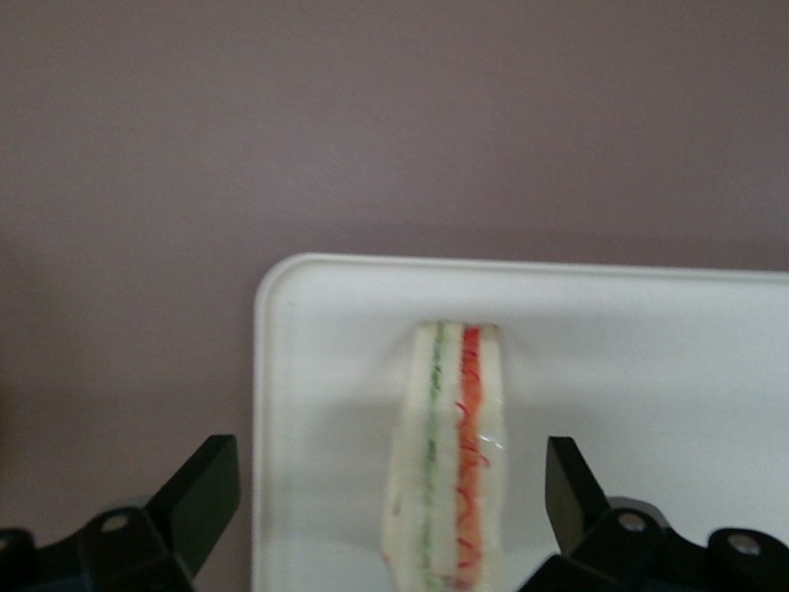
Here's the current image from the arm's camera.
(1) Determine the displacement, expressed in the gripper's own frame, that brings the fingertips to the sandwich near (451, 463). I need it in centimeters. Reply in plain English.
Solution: The fingertips will meet the sandwich near (451, 463) after a gripper-frame move of 2.0 centimeters to the right, 5.4 centimeters down and 8.4 centimeters forward.
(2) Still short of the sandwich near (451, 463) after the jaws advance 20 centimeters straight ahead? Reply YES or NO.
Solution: NO
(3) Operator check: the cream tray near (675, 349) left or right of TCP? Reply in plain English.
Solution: Confirmed: right.
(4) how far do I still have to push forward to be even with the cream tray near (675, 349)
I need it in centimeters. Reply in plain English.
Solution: About 16.0 centimeters along the axis.
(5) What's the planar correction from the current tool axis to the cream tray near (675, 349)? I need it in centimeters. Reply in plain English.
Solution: Go 16.3 centimeters to the right and 2.1 centimeters down.
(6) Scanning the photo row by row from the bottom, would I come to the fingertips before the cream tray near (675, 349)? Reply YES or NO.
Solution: YES.
